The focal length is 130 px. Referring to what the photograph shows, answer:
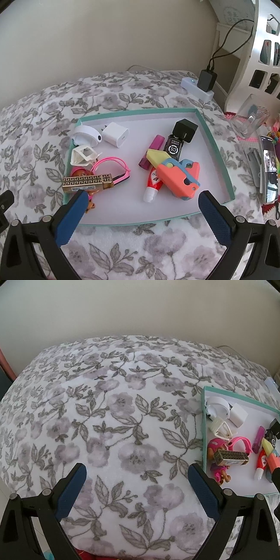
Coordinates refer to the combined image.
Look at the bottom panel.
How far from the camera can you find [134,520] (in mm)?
171

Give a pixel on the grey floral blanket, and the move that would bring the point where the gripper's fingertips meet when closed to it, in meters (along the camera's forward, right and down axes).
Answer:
(104, 420), offset (0.148, -0.072, -0.042)

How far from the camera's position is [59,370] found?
41.1 centimetres

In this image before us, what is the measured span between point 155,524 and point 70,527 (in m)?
0.157

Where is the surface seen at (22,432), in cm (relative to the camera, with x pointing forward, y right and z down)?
(27.6, -34.9, 3.1)

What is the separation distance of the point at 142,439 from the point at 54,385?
1.119 ft

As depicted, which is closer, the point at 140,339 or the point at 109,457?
the point at 109,457

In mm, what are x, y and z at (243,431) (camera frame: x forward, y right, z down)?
(234, 238, 22)

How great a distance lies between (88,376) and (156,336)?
342 millimetres

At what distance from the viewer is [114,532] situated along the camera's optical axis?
6.24 inches

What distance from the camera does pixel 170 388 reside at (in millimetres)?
312

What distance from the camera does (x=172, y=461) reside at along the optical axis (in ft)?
0.728

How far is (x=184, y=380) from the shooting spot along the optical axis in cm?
32.4

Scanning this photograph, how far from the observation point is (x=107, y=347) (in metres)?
0.451

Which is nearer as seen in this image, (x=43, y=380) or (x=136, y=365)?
(x=136, y=365)

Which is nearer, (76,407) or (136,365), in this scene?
(76,407)

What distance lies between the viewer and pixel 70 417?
0.941 feet

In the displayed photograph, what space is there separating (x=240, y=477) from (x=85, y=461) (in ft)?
1.011
